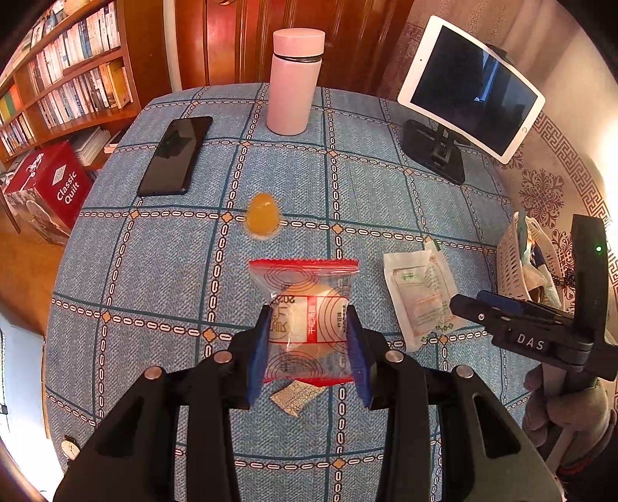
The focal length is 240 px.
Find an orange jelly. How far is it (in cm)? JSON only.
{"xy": [262, 214], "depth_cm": 22.8}
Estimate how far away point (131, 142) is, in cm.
28.6
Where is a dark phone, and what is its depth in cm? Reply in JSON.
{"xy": [175, 156], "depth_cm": 27.4}
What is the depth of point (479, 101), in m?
0.23
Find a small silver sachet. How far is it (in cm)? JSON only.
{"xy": [297, 395], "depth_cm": 17.5}
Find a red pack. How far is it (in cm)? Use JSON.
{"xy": [305, 320], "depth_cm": 10.5}
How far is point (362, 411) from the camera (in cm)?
18.8
